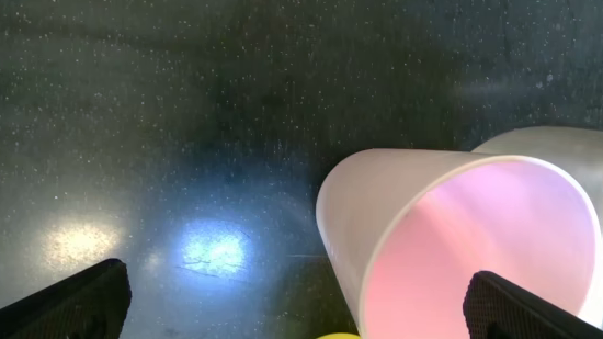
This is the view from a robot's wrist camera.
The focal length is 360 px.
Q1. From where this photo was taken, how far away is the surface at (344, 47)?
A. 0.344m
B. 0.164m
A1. B. 0.164m

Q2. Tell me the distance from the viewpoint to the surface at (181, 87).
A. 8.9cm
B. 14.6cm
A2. B. 14.6cm

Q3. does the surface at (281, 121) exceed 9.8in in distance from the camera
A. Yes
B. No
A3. B. No

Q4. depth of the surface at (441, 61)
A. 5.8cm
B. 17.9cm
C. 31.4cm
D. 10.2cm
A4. B. 17.9cm

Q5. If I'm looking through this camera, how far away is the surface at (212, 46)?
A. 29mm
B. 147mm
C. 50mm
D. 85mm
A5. B. 147mm

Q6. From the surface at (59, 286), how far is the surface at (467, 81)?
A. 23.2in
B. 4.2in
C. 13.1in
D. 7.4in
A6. D. 7.4in

